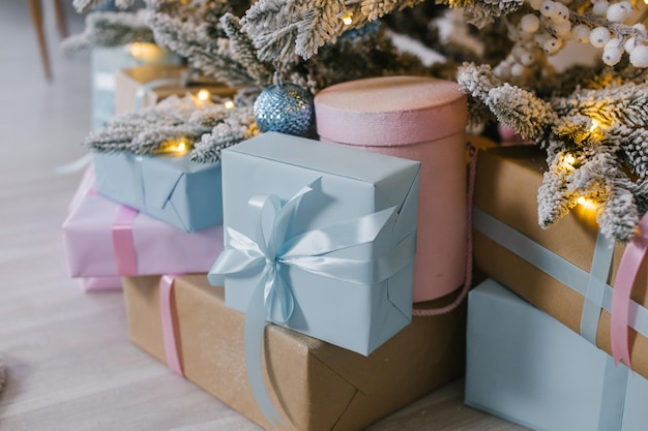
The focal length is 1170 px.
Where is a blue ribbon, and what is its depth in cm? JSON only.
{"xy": [301, 257], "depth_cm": 129.0}
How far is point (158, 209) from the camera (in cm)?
146.5
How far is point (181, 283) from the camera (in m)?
1.467
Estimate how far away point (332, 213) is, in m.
1.265
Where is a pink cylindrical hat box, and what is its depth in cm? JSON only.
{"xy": [414, 139], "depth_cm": 132.8}
